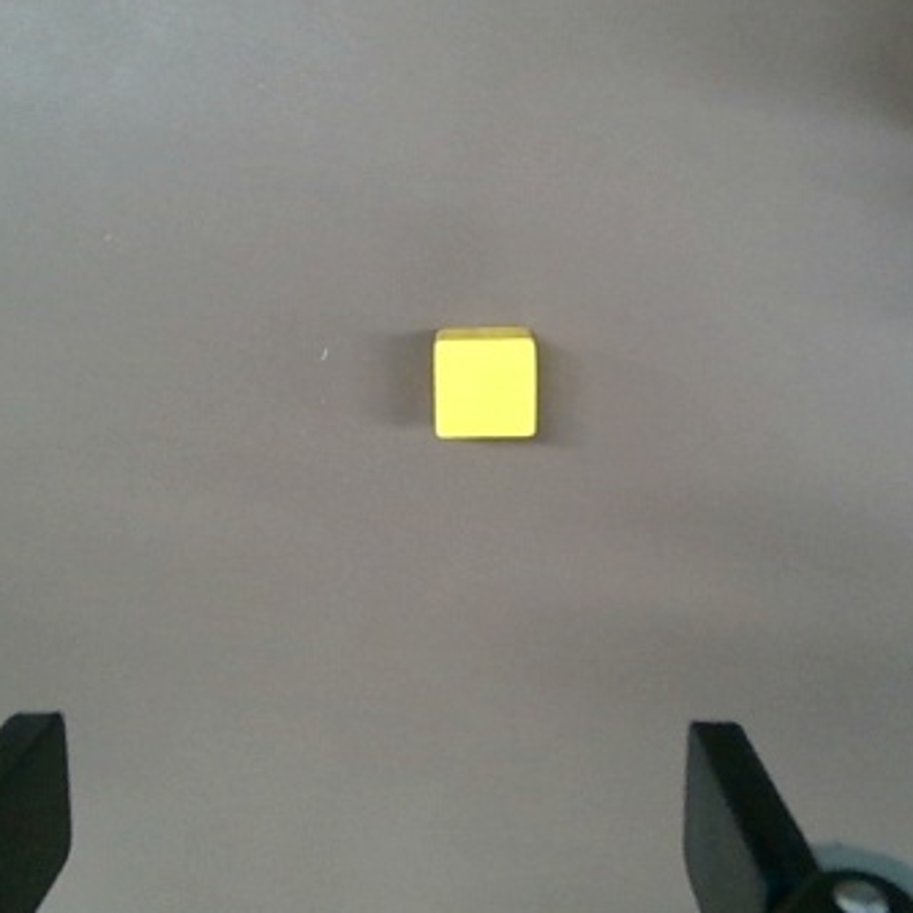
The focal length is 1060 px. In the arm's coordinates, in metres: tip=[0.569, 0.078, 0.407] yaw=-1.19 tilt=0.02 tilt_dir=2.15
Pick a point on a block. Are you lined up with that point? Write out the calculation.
Block: pixel (483, 385)
Spot straight below the gripper: (443, 397)
Offset right in the image ≈ 0.020 m
Offset up in the image ≈ 0.006 m
Image right, in the arm's axes = (cos(yaw), sin(yaw)) = (cos(-1.19), sin(-1.19)) = (0.372, -0.928)
Image up, in the arm's axes = (-sin(yaw), cos(yaw)) = (0.928, 0.372)
Move = offset right × image right + offset up × image up = 0.020 × (0.372, -0.928) + 0.006 × (0.928, 0.372) = (0.013, -0.016) m
Goal = tip + move = (0.569, 0.078) + (0.013, -0.016) = (0.582, 0.062) m
Distance to move = √(0.013² + (-0.016)²) = 0.021 m
Lined up (within 0.02 m)? 0.021 ≥ 0.02, so no
